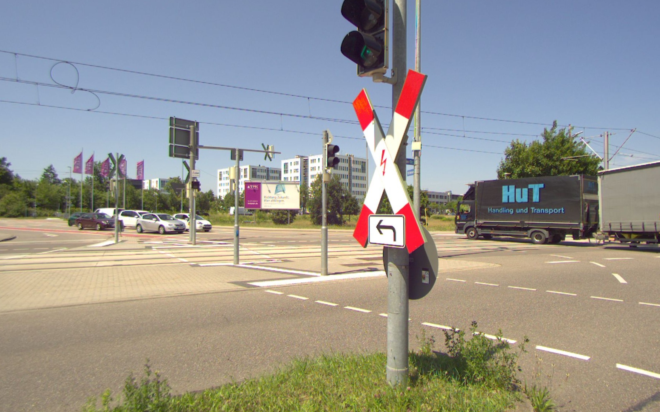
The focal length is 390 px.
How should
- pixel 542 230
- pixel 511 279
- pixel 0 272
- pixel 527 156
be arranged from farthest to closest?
1. pixel 527 156
2. pixel 542 230
3. pixel 0 272
4. pixel 511 279

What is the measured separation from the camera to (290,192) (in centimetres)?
5724

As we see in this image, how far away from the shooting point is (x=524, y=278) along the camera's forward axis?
875 centimetres

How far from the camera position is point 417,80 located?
106 inches

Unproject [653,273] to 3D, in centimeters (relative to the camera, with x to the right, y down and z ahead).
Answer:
(766, 155, 953)

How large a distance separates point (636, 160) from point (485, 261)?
1121 cm

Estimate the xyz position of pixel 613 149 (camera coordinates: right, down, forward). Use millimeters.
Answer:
(19482, -3787, 27423)

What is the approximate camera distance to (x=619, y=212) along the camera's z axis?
60.5 ft

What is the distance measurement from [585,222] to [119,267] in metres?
21.7

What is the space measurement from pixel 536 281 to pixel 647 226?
1282 centimetres

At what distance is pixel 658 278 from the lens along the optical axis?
8.83 meters

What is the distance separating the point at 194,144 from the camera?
21.6 metres

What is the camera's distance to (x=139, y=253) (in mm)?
14435

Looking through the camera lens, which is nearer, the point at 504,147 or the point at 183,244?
the point at 183,244

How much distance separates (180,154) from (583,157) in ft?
131

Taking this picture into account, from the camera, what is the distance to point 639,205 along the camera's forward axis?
1743 centimetres

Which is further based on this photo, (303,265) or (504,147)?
(504,147)

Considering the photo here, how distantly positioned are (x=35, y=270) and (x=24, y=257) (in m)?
4.29

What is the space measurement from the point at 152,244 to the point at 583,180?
21.9m

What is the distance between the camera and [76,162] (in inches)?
2597

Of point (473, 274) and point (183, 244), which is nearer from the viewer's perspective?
point (473, 274)

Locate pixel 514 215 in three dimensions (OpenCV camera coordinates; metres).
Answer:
(11.05, 0.52, 23.82)

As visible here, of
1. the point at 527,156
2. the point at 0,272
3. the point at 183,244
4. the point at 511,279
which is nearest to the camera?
the point at 511,279
